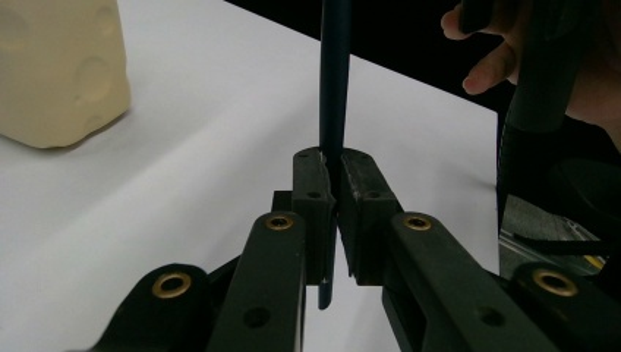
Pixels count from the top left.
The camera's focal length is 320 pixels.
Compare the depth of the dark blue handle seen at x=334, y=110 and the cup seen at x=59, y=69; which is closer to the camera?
dark blue handle
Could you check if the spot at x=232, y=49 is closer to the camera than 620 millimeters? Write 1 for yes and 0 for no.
1
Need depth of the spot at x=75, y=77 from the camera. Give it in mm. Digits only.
192
